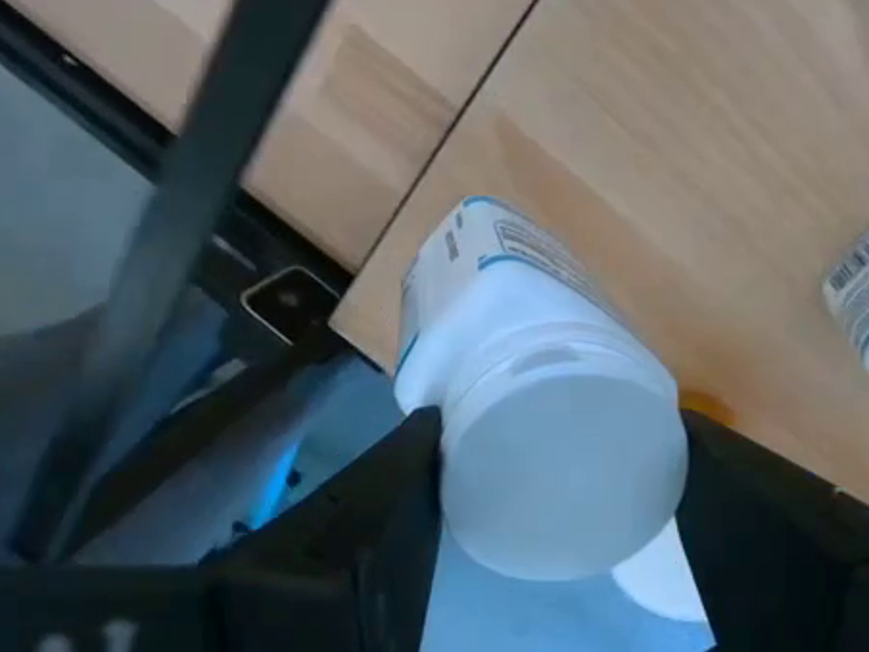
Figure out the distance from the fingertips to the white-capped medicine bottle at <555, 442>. Estimated at 23 mm.
